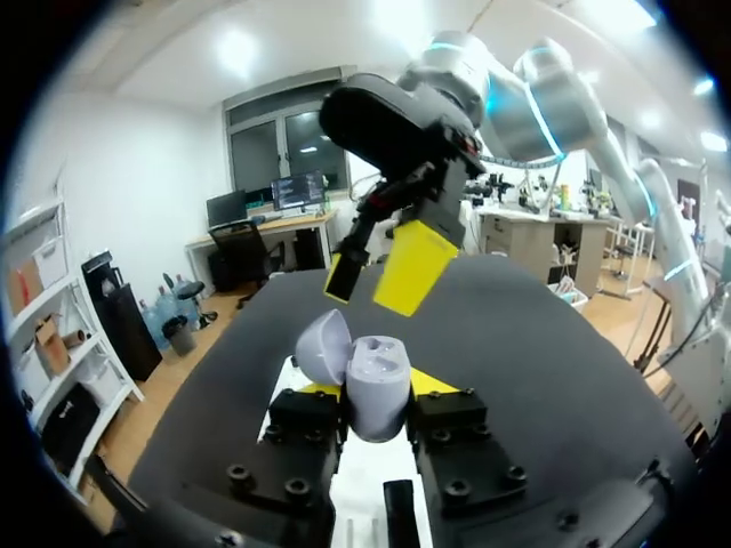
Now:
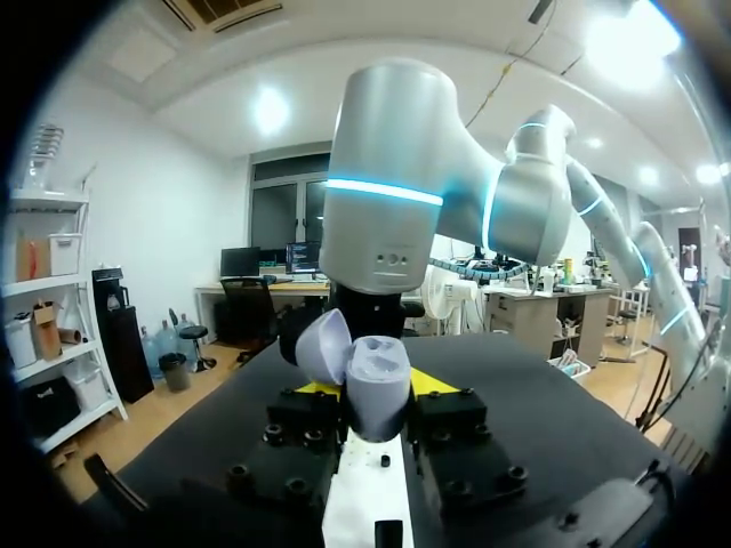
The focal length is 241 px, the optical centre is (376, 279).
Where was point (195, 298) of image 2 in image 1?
[187, 255]
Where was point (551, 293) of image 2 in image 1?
[547, 218]
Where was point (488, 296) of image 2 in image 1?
[482, 217]
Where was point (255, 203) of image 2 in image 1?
[234, 147]
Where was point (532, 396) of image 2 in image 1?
[537, 326]
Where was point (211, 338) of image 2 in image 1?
[210, 291]
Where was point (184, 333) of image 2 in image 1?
[182, 294]
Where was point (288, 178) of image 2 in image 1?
[266, 116]
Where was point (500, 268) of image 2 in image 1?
[494, 190]
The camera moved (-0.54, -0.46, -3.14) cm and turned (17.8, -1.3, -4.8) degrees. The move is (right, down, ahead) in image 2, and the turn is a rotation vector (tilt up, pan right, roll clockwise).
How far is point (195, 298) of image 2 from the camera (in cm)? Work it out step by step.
In image 1: (187, 255)
Lens distortion: too large to triangulate
Estimated depth ≈ 215.1 cm
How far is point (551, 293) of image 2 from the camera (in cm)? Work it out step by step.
In image 1: (547, 218)
Lens distortion: too large to triangulate
Estimated depth ≈ 129.9 cm
